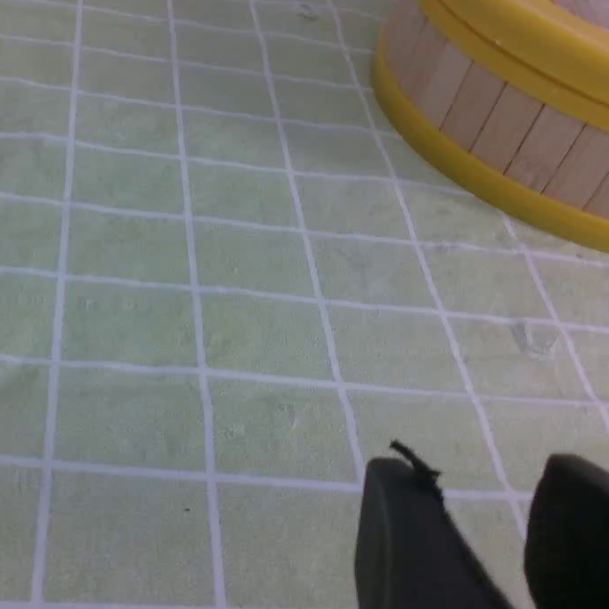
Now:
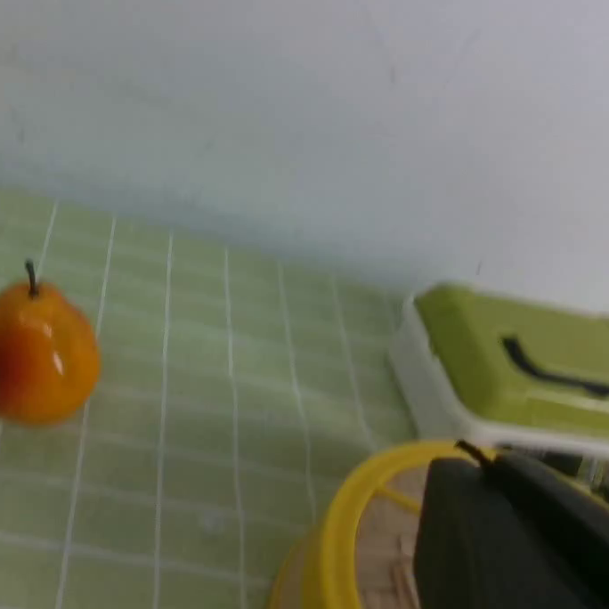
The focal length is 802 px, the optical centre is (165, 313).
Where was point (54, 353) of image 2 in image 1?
out of view
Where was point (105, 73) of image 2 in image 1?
out of view
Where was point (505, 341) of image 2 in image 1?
out of view
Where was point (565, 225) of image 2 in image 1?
out of view
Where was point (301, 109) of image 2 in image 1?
out of view
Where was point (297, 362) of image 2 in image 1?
out of view
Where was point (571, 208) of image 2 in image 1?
out of view
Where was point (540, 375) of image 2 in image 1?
out of view
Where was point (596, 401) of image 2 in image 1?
out of view
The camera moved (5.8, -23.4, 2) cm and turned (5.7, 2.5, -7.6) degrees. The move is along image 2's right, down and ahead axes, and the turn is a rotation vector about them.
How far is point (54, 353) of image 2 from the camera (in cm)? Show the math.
In image 1: out of view, so can't triangulate
Depth ≈ 42.5 cm
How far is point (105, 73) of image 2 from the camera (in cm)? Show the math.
In image 1: out of view, so can't triangulate
Depth ≈ 58.9 cm
